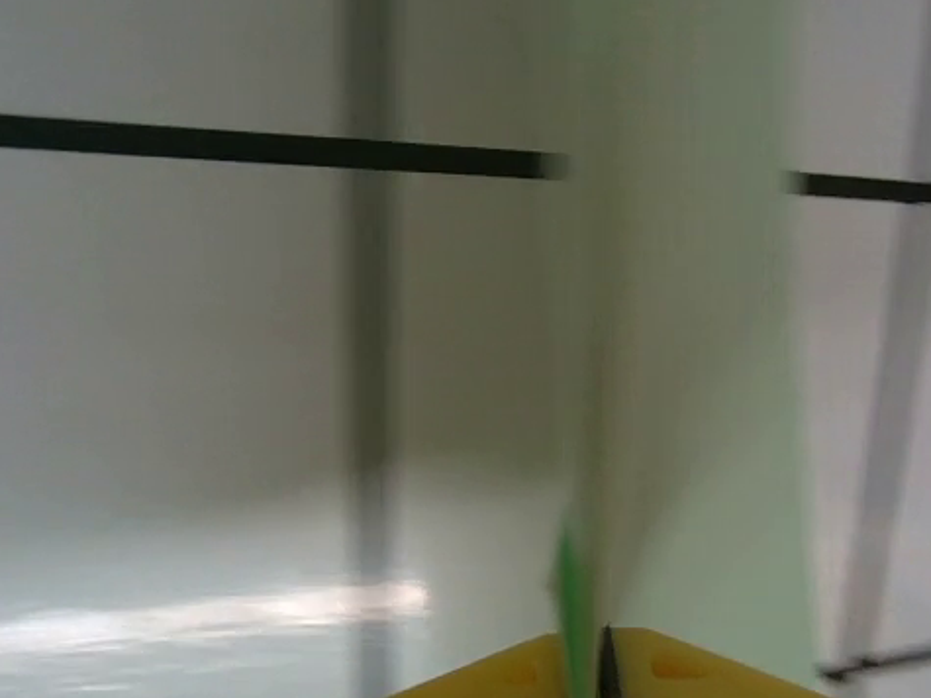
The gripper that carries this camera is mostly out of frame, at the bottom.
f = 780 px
claw tip to the paper plane at (708, 299) distance - 67 mm
